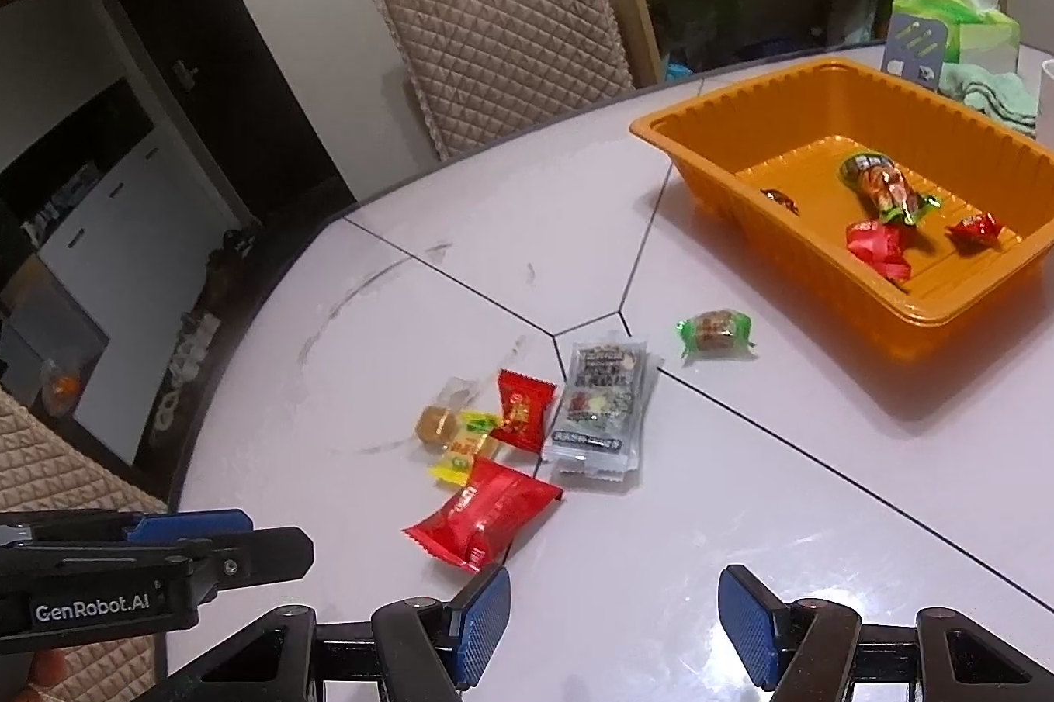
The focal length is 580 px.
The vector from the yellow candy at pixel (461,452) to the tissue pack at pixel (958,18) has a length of 628 mm.
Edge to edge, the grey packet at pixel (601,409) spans 44 mm.
